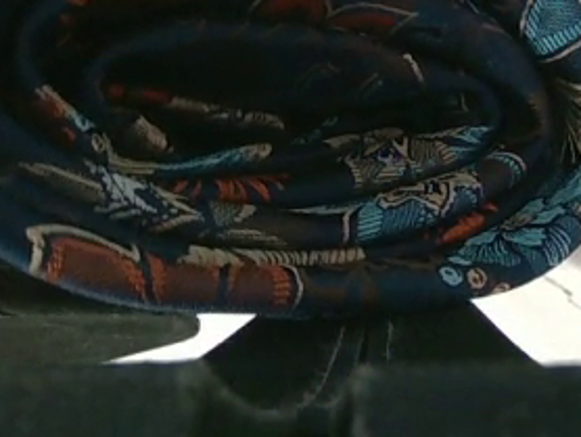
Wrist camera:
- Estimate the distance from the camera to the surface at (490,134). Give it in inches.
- 4.6 inches
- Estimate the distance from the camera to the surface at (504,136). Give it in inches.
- 4.6 inches
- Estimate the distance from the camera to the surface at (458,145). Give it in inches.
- 4.5 inches
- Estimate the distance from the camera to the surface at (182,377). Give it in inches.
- 1.5 inches
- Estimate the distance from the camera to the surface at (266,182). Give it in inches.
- 4.3 inches
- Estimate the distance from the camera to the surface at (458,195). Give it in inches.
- 4.2 inches
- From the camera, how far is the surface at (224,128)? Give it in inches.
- 4.7 inches
